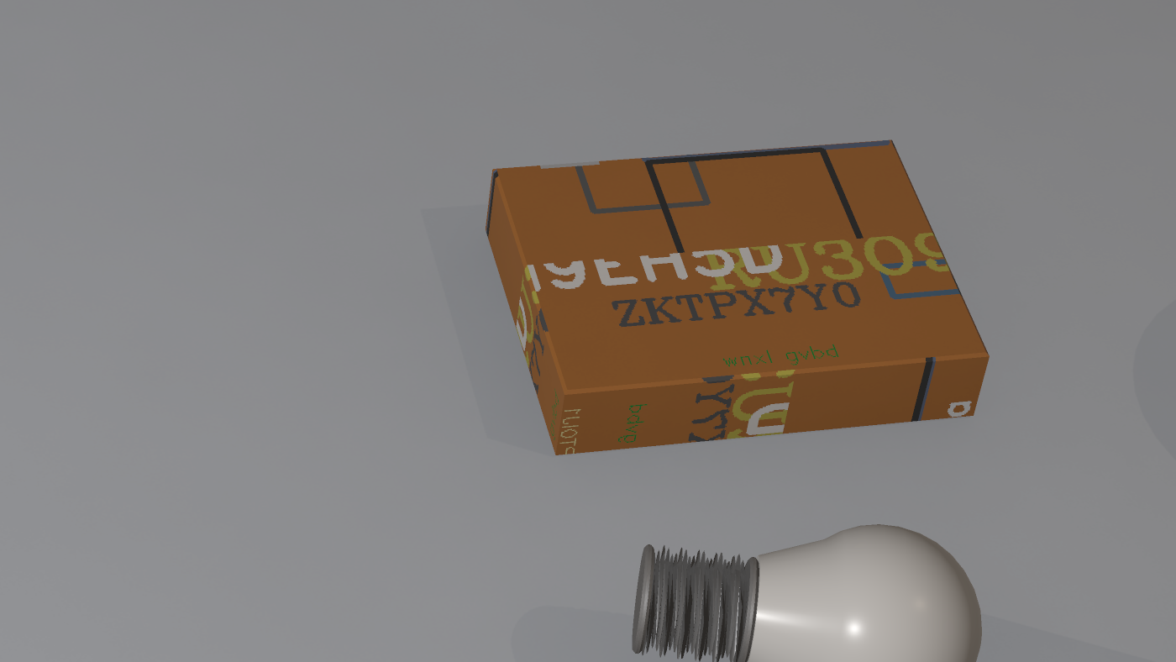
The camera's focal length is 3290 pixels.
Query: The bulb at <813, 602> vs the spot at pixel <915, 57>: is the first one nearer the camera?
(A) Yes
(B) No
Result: (A) Yes
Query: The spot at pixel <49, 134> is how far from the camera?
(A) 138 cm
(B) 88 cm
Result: (B) 88 cm
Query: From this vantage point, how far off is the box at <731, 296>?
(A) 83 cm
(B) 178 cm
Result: (A) 83 cm
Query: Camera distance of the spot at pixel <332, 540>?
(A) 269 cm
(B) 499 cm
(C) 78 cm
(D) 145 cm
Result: (C) 78 cm
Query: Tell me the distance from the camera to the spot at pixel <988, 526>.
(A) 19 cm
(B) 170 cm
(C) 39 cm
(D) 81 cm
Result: (D) 81 cm
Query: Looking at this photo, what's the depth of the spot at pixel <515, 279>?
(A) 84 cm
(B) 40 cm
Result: (A) 84 cm
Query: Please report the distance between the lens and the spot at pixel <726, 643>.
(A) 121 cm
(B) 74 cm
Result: (B) 74 cm
